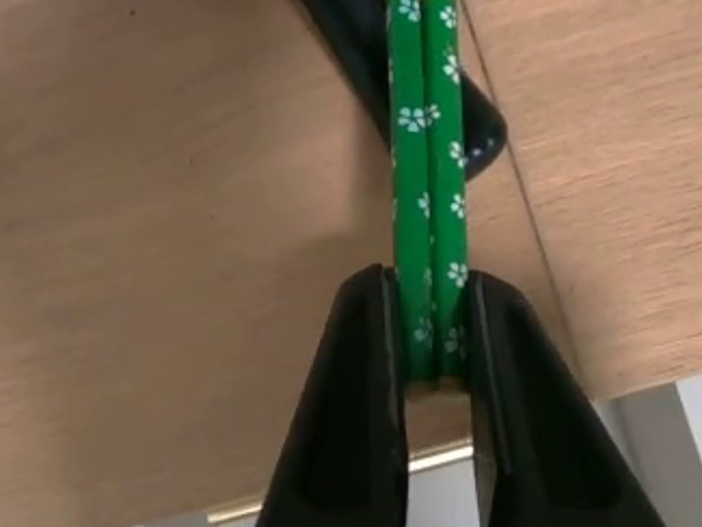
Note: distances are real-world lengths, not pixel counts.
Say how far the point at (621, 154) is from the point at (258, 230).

Close to 3.2 inches.

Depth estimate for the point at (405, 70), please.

Maybe 5.9 inches.

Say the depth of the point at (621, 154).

Maybe 6.1 inches.

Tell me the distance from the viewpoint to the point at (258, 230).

6.4 inches from the camera.

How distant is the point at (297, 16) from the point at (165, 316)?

My estimate is 3.0 inches.

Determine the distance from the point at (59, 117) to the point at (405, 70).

Approximately 3.3 inches.

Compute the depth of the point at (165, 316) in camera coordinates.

Approximately 6.4 inches.

